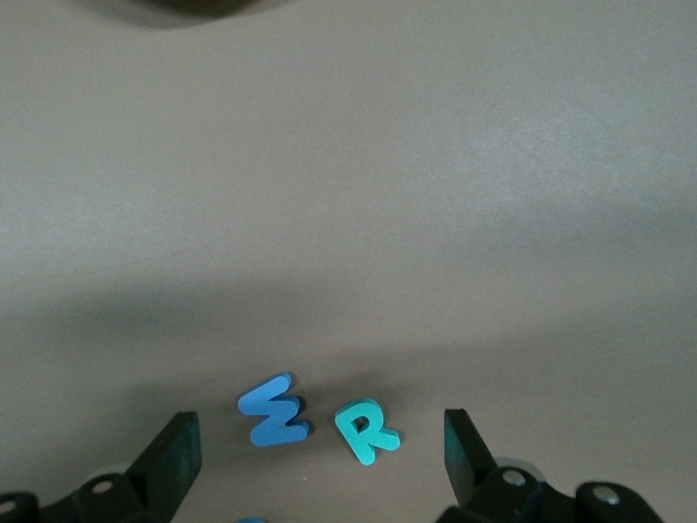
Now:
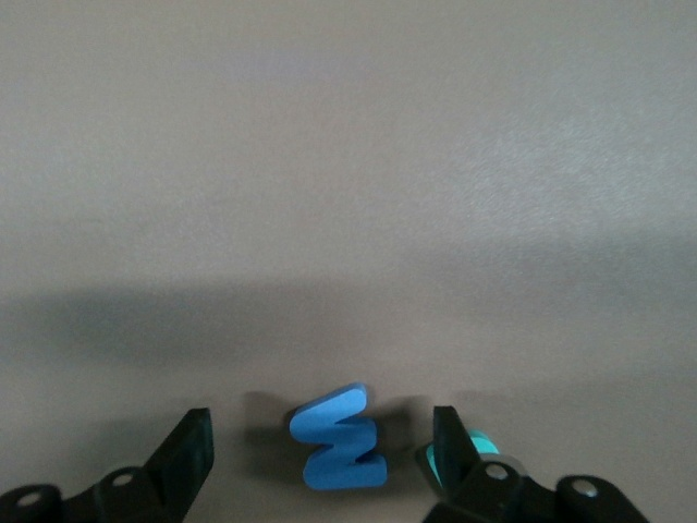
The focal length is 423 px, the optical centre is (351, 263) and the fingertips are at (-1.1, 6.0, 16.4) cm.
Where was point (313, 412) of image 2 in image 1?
[252, 394]
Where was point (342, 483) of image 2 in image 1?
[277, 440]
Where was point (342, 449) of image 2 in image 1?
[275, 417]
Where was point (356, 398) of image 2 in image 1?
[282, 382]
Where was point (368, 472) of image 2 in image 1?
[294, 432]
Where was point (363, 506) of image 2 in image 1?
[295, 456]
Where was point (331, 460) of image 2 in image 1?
[268, 425]
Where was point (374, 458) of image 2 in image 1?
[298, 422]
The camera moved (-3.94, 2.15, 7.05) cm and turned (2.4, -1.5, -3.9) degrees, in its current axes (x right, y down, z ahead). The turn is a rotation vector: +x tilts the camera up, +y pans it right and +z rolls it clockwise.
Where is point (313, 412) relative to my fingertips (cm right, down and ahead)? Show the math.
Match in image 1: (252, 394)
Lens distortion: small
Without the rotation = (252, 394) rotated by (-2.4, 1.5, 3.9) degrees = (253, 406)
Disparity in x = 253 - 313 = -60 px
Pixels from centre = 253 - 351 = -98 px
Depth = (focal length * move right - pixels from centre * move ahead) / disparity = (423 * (-3.94) - (-98) * 7.05) / (-60) = (-1666.62 - (-690.9)) / (-60) = -975.72 / (-60) = 16.3 cm
Right of the camera = (x - centre x) * depth / focal length = (313 - 351) * 16.3 / 423 = -1.5 cm
Down from the camera = (y - centre y) * depth / focal length = (412 - 263) * 16.3 / 423 = 5.7 cm
Offset = (right, down, depth) - fingertips = (-1.5, 5.7, 16.3) - (-1.1, 6.0, 16.4) = (-0.4, -0.3, -0.1) cm
Between the fingers? yes
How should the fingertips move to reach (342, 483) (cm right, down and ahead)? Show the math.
Match in image 1: (277, 440)
Lens distortion: small
Without the rotation = (277, 440) rotated by (-2.4, 1.5, 3.9) degrees = (274, 455)
Disparity in x = 274 - 342 = -68 px
Pixels from centre = 274 - 351 = -77 px
Depth = (focal length * move right - pixels from centre * move ahead) / disparity = (423 * (-3.94) - (-77) * 7.05) / (-68) = (-1666.62 - (-542.85)) / (-68) = -1123.77 / (-68) = 16.5 cm
Right of the camera = (x - centre x) * depth / focal length = (342 - 351) * 16.5 / 423 = -0.4 cm
Down from the camera = (y - centre y) * depth / focal length = (483 - 263) * 16.5 / 423 = 8.6 cm
Offset = (right, down, depth) - fingertips = (-0.4, 8.6, 16.5) - (-1.1, 6.0, 16.4) = (0.7, 2.6, 0.1) cm
Between the fingers? no
